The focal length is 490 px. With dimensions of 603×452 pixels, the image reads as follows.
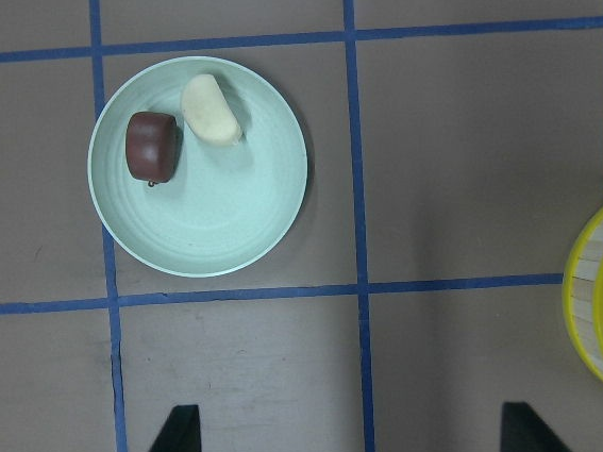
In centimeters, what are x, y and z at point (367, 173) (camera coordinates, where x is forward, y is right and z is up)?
(47.0, 6.3, 5.0)

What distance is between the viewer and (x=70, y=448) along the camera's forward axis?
480 mm

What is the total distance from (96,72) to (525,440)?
47.7cm

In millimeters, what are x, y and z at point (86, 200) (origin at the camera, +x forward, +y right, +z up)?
(477, -206, 24)

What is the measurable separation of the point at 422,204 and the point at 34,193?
0.373 metres

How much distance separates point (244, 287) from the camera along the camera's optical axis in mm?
474

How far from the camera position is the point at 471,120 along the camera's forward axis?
467 millimetres

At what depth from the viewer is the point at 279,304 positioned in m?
0.474

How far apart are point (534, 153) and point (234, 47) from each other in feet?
0.987

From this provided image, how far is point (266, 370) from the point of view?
47.4 cm

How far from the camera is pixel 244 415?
475mm

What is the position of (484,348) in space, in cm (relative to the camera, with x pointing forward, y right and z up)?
(46.8, 17.5, -11.7)

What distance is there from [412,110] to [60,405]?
0.445 metres

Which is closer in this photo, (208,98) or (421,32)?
(208,98)

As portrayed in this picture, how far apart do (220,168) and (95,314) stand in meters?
0.187

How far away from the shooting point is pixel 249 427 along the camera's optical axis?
475mm

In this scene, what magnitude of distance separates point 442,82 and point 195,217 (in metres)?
0.267

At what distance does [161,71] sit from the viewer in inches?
17.55

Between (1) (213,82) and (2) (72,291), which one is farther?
(2) (72,291)

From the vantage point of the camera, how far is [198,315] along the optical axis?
0.476 metres

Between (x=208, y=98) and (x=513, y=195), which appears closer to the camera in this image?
(x=208, y=98)
